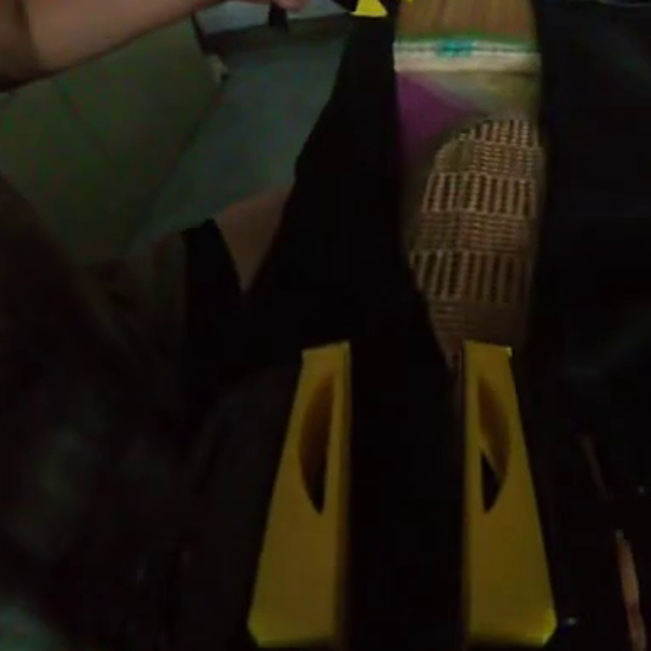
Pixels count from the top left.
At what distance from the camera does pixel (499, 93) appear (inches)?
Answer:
Approx. 14.7 inches
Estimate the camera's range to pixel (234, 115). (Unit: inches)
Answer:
Approx. 78.9 inches
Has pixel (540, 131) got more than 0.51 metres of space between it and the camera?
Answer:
No
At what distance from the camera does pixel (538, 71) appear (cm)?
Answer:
Approx. 38.3 centimetres
